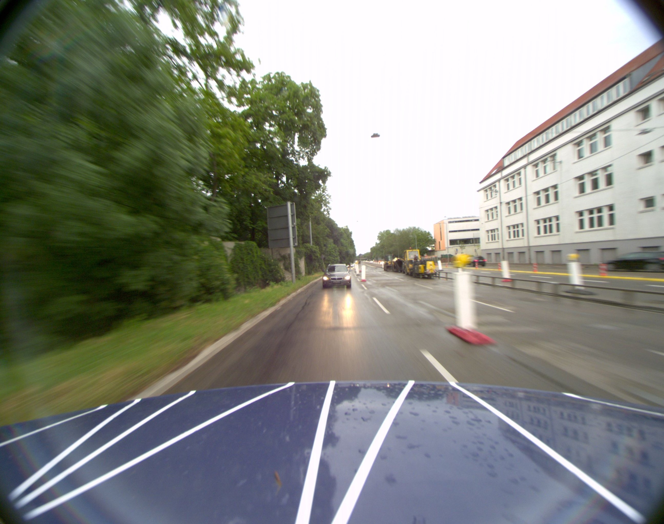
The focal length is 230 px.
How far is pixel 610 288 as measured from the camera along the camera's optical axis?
35.2 ft

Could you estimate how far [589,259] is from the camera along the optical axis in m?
24.7

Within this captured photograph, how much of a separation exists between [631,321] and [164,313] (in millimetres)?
12688

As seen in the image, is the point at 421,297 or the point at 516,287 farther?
the point at 516,287

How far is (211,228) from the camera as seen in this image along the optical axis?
6251mm

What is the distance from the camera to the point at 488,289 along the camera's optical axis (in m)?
12.8

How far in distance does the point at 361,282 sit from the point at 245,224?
49.0 ft

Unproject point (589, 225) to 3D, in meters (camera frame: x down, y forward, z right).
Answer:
(-4.15, 24.58, 27.00)

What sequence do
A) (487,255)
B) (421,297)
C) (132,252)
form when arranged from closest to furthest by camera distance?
(132,252) → (421,297) → (487,255)

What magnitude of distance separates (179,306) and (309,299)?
206 inches

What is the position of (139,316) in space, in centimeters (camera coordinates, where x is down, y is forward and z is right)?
(137, 619, -514)

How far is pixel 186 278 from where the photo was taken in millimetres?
5986

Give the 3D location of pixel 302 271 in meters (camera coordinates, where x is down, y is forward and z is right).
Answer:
(0.82, 27.54, -3.65)

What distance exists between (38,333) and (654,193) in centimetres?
3694

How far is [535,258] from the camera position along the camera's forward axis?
31782 millimetres

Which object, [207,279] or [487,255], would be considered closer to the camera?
[207,279]

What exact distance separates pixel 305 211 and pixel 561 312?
22.9 meters

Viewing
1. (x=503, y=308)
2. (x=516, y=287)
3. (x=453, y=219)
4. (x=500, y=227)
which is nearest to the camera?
(x=503, y=308)

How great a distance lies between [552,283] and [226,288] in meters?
17.3

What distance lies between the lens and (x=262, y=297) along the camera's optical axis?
10580mm

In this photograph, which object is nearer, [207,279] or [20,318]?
[20,318]

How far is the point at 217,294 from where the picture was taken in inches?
335

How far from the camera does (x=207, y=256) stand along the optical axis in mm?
9834
